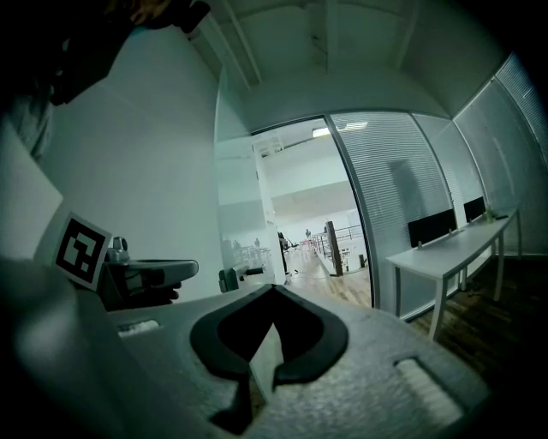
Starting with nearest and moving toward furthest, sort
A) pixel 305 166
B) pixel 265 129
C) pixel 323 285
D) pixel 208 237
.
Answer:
1. pixel 208 237
2. pixel 265 129
3. pixel 323 285
4. pixel 305 166

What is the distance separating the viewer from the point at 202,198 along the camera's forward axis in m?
0.89

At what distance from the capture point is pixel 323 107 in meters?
1.11

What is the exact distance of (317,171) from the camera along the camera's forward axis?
2.79 m

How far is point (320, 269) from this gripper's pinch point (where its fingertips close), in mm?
3644

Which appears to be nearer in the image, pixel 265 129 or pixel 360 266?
pixel 265 129

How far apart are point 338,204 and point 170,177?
125.58 inches

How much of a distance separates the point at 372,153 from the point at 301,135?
1955mm

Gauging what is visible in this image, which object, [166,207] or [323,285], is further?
[323,285]

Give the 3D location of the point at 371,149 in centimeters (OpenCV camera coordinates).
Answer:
(95.4, -68.6, 100.5)

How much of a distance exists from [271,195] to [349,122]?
2.13 metres

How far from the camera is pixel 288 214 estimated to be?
10.490 feet

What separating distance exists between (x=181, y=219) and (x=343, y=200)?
3226 millimetres

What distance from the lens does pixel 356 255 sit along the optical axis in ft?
10.29

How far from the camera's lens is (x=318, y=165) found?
9.165 feet

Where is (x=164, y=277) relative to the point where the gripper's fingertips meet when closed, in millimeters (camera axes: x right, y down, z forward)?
(-126, 18, 15)

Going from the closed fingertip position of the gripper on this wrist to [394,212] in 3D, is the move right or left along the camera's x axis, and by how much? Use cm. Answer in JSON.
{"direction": "right", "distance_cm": 107.6}

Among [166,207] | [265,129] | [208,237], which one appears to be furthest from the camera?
[265,129]

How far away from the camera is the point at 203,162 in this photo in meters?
0.95

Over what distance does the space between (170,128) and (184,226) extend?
69.4 cm

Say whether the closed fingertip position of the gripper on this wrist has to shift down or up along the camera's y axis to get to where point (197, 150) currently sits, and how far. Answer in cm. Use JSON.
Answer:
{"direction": "up", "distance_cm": 61.5}

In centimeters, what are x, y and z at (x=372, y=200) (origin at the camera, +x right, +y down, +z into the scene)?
(85.8, -16.6, 95.9)

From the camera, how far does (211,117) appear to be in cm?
113.8

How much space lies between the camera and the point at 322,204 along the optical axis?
3025mm

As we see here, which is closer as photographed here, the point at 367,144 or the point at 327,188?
the point at 367,144

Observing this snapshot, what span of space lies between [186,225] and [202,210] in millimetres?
194

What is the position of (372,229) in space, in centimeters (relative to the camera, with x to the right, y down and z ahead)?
(82.2, 8.5, 93.4)
